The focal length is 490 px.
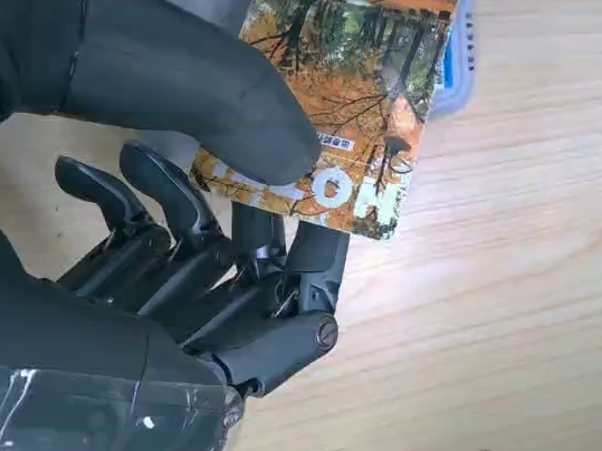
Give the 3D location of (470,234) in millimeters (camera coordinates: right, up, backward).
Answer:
(80, -4, -226)

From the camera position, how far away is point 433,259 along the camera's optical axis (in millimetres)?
226

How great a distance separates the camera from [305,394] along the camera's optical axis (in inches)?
9.23

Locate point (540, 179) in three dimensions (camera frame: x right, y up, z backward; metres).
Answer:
(0.112, 0.022, -0.225)

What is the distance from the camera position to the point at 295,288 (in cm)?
13.5

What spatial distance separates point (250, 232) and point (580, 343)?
213 mm

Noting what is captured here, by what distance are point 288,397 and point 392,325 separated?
6.1cm

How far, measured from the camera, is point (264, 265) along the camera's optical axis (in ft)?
0.46

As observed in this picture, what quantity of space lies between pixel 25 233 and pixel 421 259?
172mm

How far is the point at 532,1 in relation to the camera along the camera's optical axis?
0.658 ft

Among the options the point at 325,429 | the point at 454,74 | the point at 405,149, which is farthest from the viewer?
the point at 325,429

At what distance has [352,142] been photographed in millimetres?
127

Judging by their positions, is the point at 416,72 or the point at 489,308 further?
the point at 489,308

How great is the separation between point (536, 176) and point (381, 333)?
0.340ft

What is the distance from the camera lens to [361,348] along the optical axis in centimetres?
23.3

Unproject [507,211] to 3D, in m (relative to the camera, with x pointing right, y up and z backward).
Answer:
(0.097, 0.007, -0.227)

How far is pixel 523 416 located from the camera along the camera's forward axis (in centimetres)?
26.7

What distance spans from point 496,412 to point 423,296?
0.09 meters

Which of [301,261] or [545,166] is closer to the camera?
[301,261]

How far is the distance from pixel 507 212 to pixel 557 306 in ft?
0.21

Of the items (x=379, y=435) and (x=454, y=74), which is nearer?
(x=454, y=74)

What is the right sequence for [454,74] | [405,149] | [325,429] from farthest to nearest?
[325,429] > [454,74] > [405,149]

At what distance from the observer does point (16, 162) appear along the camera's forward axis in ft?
0.62
